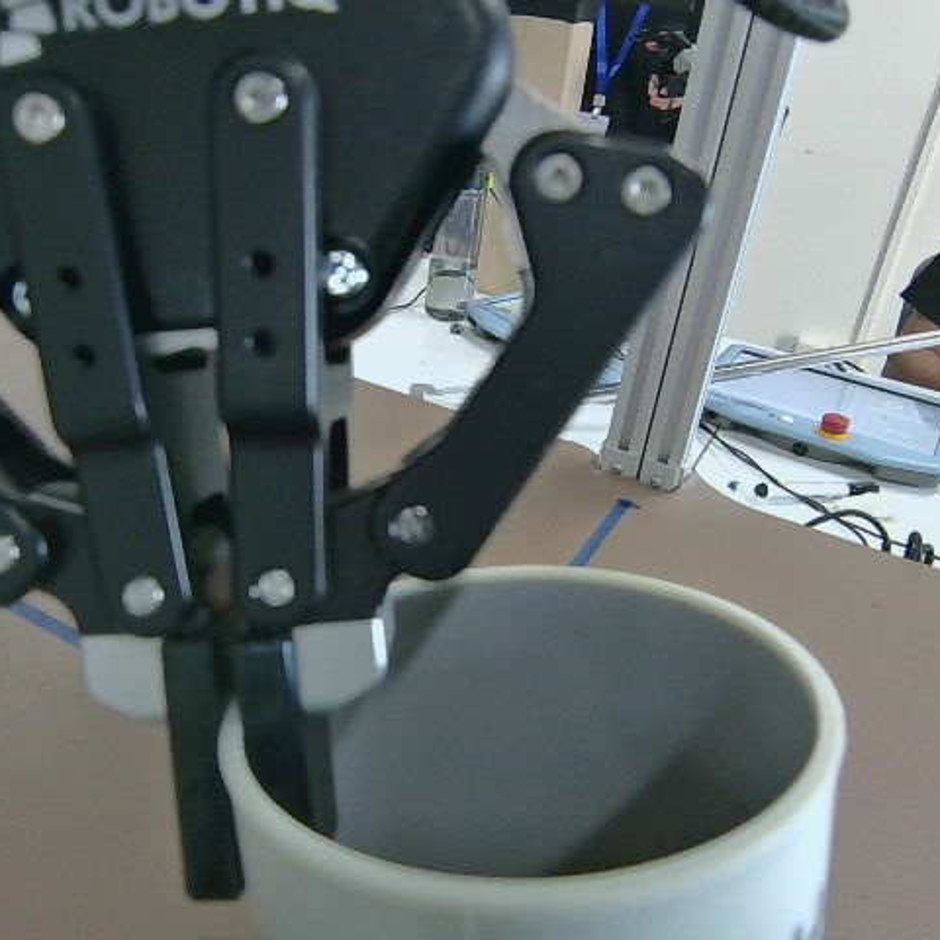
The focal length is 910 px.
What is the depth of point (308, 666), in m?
0.12
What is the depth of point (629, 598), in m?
0.15
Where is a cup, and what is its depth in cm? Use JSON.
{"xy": [592, 754], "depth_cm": 16.1}
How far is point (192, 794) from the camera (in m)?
0.13
